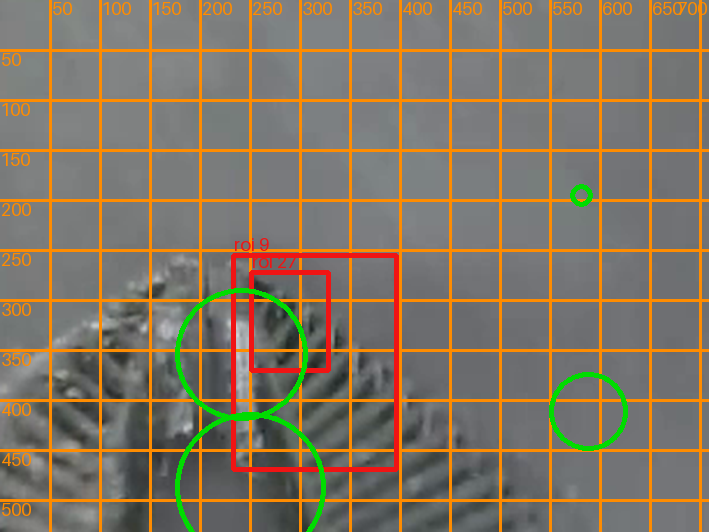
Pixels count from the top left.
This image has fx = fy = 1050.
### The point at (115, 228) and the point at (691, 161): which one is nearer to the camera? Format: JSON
{"estimate": "point at (115, 228)"}

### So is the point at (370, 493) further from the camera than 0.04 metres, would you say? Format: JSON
{"estimate": true}

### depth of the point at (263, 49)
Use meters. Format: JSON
{"estimate_m": 0.136}

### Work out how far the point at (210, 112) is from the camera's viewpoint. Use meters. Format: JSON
{"estimate_m": 0.135}

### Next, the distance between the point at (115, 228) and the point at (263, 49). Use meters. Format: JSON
{"estimate_m": 0.030}

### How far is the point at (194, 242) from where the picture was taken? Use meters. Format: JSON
{"estimate_m": 0.137}

